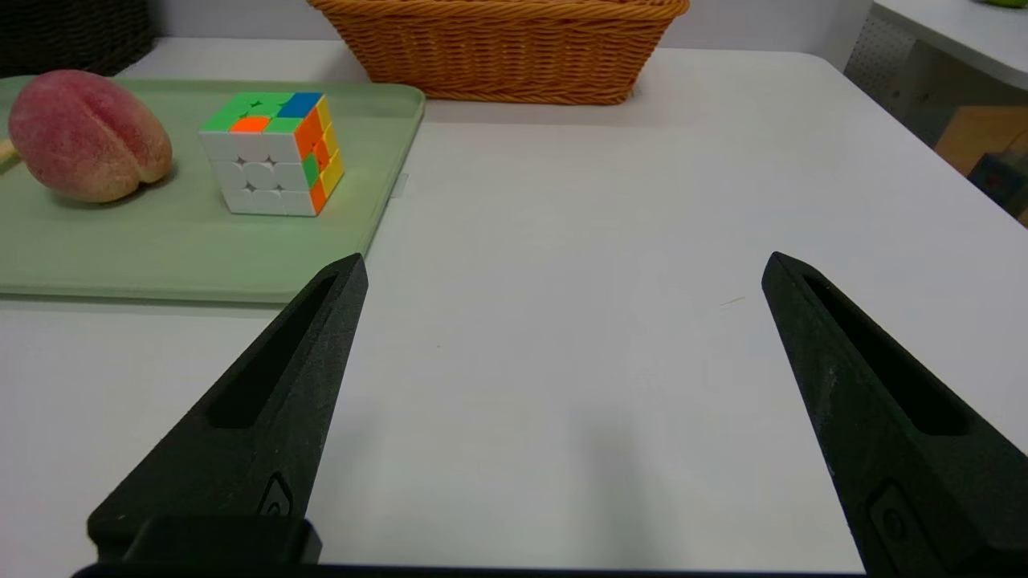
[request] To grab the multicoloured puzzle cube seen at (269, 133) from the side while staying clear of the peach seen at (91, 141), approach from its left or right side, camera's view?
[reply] Right
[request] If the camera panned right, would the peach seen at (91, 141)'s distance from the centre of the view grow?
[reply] Yes
